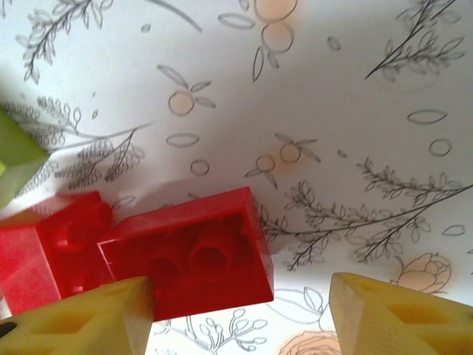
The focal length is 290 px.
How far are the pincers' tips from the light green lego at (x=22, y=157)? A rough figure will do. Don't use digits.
Nine centimetres
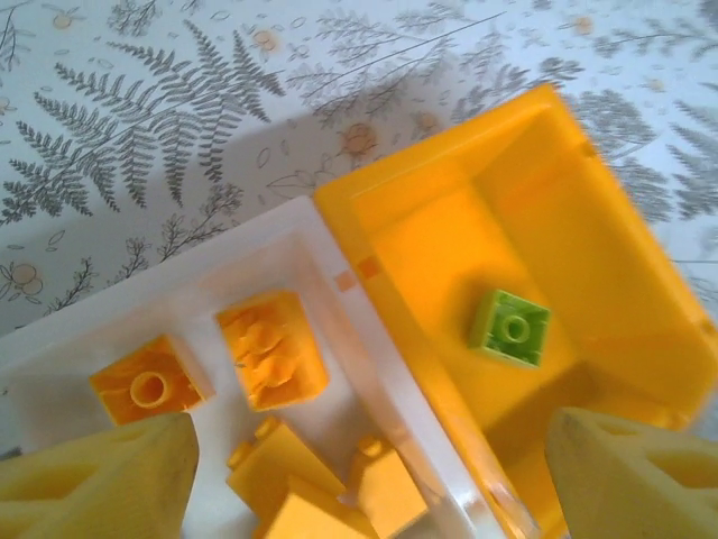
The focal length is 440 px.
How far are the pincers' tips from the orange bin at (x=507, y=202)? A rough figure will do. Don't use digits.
Eighteen centimetres
